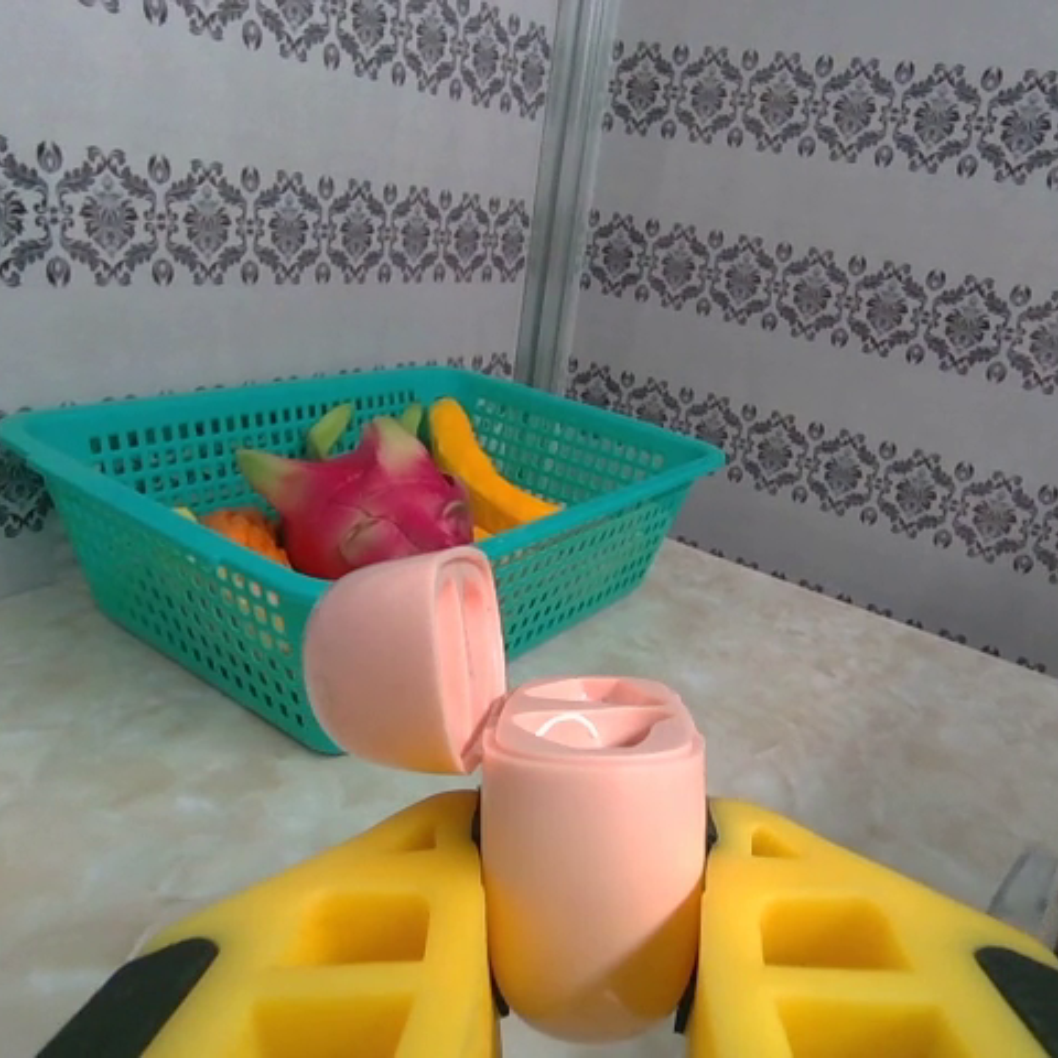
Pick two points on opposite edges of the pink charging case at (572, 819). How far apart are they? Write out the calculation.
Actual span: about 5.0 cm
Opposite edges: (399, 561), (684, 986)
Span in pixels = sqrt((684 - 399)^2 + (986 - 561)^2) = 512 px
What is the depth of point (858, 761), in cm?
45.2
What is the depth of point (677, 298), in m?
0.75
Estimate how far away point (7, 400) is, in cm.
44.7
